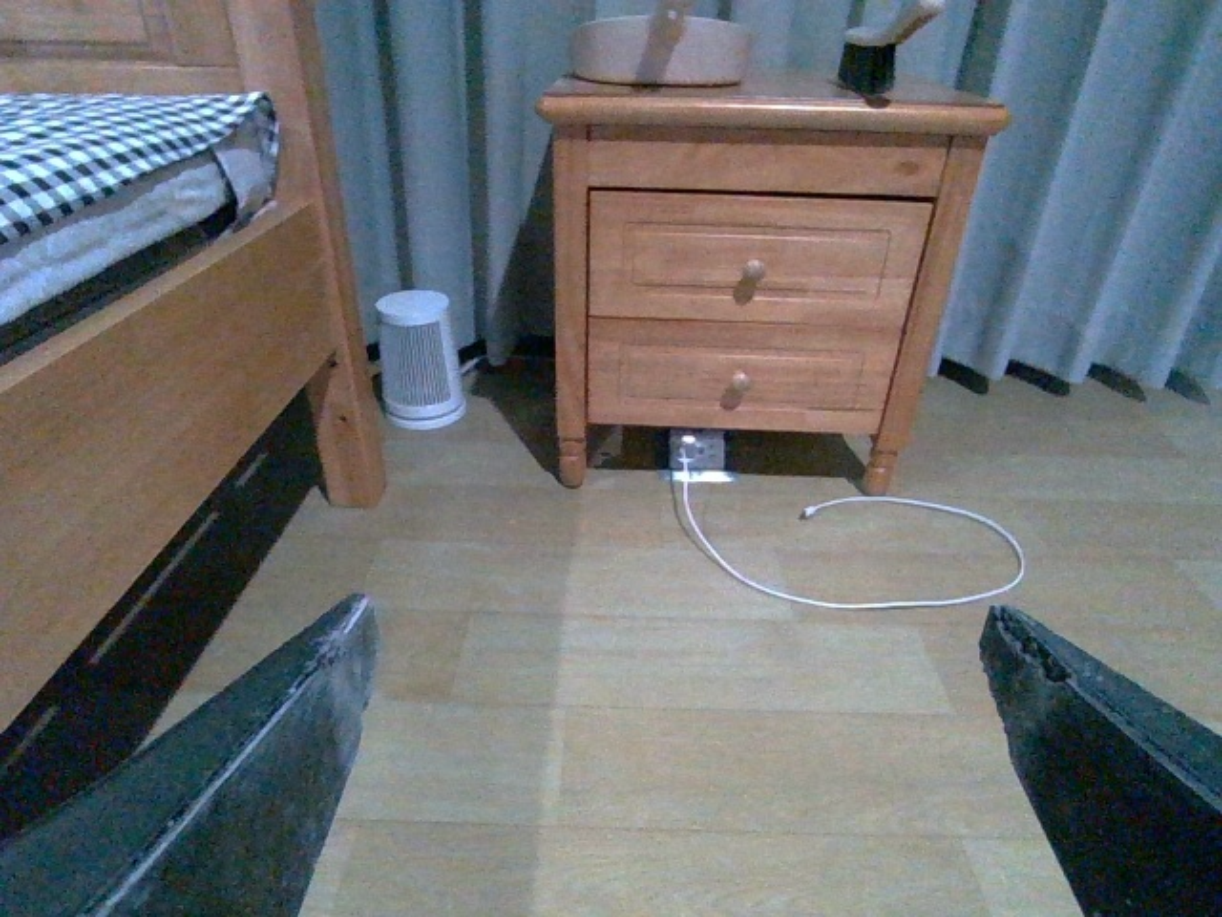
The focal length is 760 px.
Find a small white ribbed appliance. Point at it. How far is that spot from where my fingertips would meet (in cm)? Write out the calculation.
Where the fingertips would meet: at (676, 628), depth ≈ 10.2 cm
Small white ribbed appliance: at (417, 356), depth ≈ 112.5 cm
Ahead = object depth - fingertip depth = 112.5 - 10.2 = 102.3 cm
Right of the fingertips ≈ -29.3 cm
Down from the fingertips ≈ -18.7 cm
Total distance = √(ahead² + right² + down²) = √(102.3² + (-29.3)² + (-18.7)²) = 108.0 cm
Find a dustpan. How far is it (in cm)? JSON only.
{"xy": [869, 69], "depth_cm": 83.9}
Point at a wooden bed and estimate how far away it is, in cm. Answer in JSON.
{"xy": [134, 365], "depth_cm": 50.8}
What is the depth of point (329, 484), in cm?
98.0
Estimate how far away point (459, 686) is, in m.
0.761
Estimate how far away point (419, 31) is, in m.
1.044
